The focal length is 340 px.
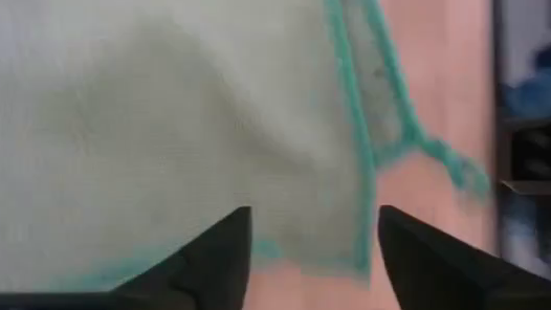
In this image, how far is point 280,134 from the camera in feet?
0.55

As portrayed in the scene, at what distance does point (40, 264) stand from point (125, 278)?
29 mm

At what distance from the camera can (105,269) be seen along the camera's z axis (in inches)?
5.18

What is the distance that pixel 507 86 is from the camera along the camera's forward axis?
24.2 cm

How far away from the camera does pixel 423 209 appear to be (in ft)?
0.65

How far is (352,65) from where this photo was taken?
0.19 metres

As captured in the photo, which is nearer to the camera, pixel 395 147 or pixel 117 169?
pixel 117 169

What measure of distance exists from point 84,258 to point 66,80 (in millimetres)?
70

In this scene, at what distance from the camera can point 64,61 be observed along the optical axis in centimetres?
13.6

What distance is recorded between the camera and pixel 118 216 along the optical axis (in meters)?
0.14

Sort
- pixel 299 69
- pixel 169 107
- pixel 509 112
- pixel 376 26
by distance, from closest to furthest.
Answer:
pixel 169 107 < pixel 299 69 < pixel 376 26 < pixel 509 112

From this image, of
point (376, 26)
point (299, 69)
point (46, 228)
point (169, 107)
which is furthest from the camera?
point (376, 26)

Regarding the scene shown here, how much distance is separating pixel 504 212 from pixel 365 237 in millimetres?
114

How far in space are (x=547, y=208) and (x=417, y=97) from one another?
0.10m

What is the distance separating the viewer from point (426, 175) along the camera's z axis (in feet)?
0.66

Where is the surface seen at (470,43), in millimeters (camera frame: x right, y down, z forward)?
(137, -78, 233)

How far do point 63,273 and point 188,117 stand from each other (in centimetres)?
7.7

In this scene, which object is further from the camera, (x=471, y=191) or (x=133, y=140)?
(x=471, y=191)

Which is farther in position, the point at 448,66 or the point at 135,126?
the point at 448,66

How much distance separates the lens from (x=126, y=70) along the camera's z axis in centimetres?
14.5

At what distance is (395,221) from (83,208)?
11.4 cm

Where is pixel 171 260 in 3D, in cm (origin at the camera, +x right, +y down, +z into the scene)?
(-2.1, 2.1, 6.9)

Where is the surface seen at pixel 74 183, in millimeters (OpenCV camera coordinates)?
(-77, 11, 132)
